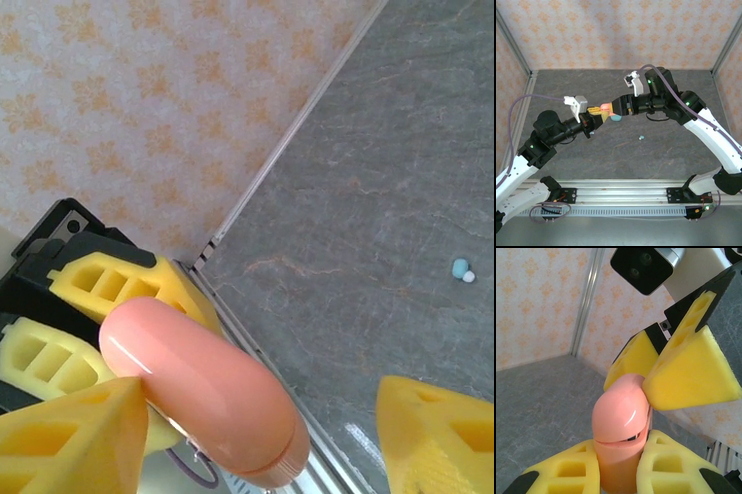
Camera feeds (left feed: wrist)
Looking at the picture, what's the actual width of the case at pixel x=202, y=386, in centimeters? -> About 2.3 centimeters across.
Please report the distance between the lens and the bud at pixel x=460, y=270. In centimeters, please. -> The camera is 42.7 centimeters from the bud at pixel x=460, y=270.
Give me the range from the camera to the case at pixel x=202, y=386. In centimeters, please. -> 8.7 centimeters, roughly.
